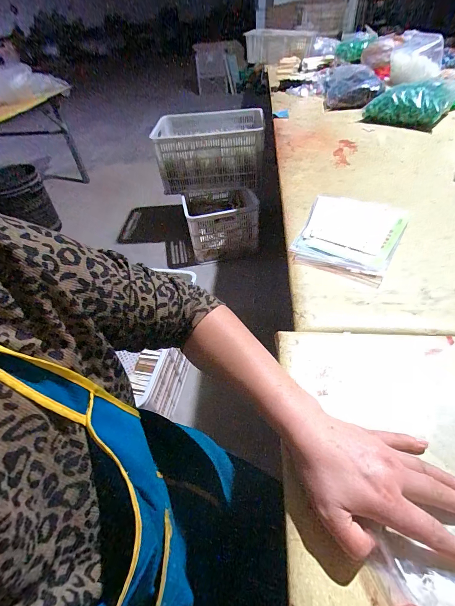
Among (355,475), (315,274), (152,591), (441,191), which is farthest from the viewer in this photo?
(441,191)

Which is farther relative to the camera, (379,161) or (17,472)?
(379,161)

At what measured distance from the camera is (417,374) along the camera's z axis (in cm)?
37.4

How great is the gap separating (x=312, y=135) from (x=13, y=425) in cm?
118.1

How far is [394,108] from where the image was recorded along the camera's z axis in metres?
1.02

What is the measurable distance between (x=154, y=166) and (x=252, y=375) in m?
2.49

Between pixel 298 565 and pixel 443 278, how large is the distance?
0.48m

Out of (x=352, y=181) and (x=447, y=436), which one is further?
(x=352, y=181)

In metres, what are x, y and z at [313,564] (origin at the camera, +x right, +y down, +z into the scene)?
(0.077, 0.234, 0.258)

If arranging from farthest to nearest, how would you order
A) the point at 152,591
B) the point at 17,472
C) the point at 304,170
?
the point at 304,170
the point at 152,591
the point at 17,472

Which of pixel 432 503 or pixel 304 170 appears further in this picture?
pixel 304 170

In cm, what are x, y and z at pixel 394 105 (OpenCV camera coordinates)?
(59.1, -69.9, 102.1)

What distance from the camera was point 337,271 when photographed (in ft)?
1.73

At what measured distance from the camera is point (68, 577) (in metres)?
0.22

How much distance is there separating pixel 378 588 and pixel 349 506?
7.0 centimetres

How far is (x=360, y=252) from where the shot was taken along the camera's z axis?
0.54 meters

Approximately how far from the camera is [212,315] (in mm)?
363

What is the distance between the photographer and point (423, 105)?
0.96 metres

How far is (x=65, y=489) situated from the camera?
22.9 centimetres

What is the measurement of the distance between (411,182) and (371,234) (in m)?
0.30

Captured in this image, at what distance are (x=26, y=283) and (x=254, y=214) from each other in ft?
4.94

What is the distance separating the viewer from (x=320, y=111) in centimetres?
134.6

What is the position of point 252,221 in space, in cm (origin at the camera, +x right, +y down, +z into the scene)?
(14.0, -45.8, 161.4)
